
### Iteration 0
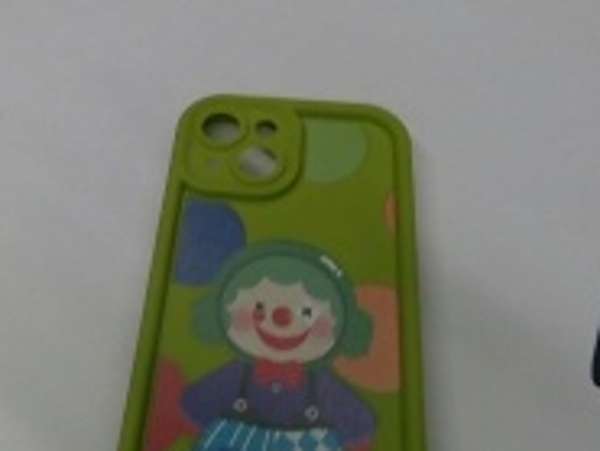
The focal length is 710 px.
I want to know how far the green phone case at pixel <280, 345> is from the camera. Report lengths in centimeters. roughly 19.3 cm

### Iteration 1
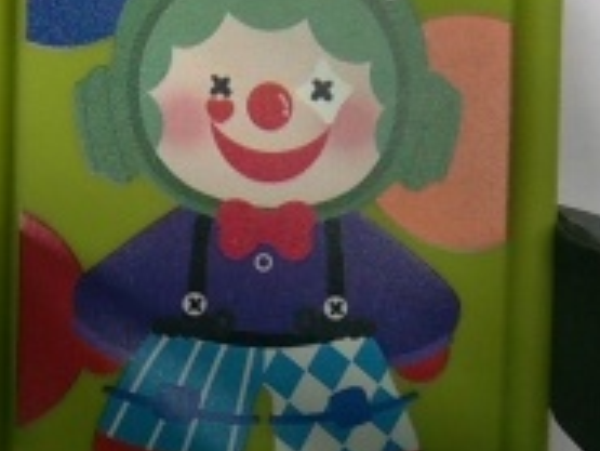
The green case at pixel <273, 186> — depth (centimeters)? roughly 7.1 cm
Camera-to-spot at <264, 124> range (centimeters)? roughly 7.1 cm

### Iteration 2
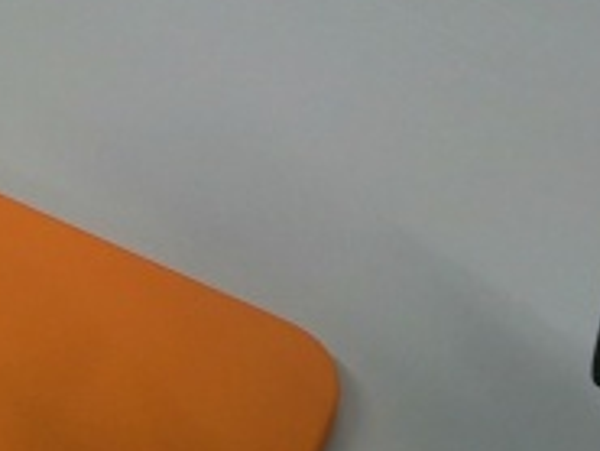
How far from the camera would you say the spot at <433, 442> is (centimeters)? roughly 14.4 cm
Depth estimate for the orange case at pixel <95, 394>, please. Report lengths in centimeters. roughly 13.0 cm
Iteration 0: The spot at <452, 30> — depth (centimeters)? roughly 26.5 cm
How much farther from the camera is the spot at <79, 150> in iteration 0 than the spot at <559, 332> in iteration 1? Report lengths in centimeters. 15.4 cm

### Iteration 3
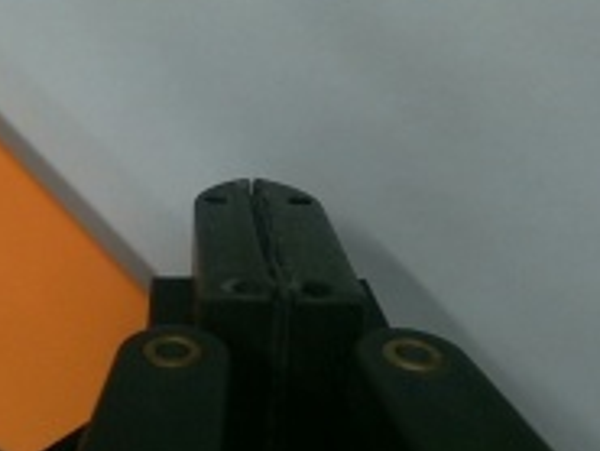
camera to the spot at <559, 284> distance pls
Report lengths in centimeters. roughly 11.5 cm
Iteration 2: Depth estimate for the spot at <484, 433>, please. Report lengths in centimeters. roughly 14.6 cm
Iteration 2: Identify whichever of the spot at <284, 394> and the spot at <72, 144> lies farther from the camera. the spot at <72, 144>
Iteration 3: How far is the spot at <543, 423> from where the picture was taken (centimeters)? roughly 10.9 cm
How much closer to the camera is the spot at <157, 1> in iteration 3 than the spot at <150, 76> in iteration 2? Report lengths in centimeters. 7.4 cm
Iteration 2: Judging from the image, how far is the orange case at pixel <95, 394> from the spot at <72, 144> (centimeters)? roughly 7.9 cm
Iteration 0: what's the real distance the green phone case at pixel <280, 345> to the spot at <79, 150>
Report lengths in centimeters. roughly 9.7 cm
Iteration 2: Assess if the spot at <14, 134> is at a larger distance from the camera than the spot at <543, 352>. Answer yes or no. yes
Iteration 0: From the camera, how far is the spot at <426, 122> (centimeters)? roughly 24.2 cm
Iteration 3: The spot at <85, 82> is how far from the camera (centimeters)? roughly 12.1 cm
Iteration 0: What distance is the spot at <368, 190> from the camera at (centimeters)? roughly 22.2 cm
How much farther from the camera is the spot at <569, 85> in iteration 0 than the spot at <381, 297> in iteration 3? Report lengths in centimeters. 14.0 cm
